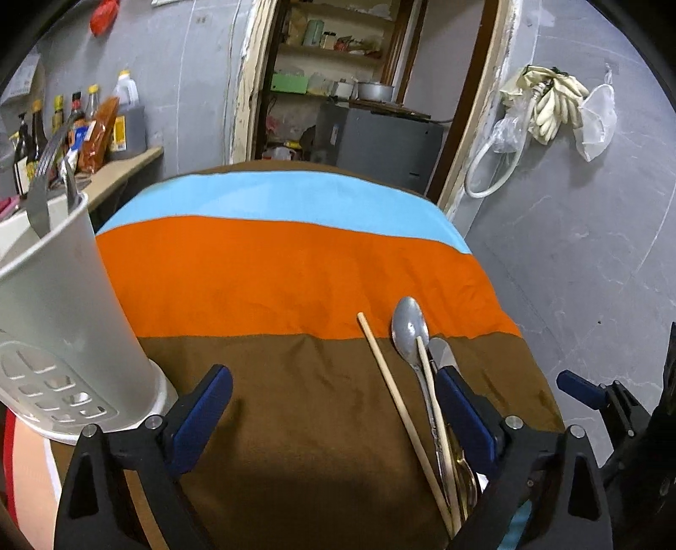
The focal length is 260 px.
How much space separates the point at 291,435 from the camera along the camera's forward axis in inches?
5.19

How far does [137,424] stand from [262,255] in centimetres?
17.9

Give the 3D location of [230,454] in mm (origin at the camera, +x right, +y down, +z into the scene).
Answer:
(-57, 88, 116)

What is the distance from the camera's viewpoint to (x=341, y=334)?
0.19 meters

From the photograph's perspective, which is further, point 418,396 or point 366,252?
point 366,252

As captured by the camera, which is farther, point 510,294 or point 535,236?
point 510,294

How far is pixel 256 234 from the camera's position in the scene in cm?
25.5

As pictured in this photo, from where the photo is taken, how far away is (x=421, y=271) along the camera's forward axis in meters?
0.28

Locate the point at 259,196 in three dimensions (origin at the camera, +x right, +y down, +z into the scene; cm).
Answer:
(-9.7, -12.7, 30.9)

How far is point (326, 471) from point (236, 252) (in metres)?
0.20

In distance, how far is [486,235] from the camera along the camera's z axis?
0.80m

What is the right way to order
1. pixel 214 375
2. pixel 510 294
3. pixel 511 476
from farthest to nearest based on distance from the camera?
1. pixel 510 294
2. pixel 214 375
3. pixel 511 476

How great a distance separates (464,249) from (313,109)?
175.2 centimetres

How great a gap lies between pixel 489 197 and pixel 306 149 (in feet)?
3.87

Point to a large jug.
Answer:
(127, 123)

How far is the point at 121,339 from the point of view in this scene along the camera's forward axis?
85 millimetres

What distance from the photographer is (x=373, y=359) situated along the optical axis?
18.2cm

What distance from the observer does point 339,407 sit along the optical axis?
0.15 metres
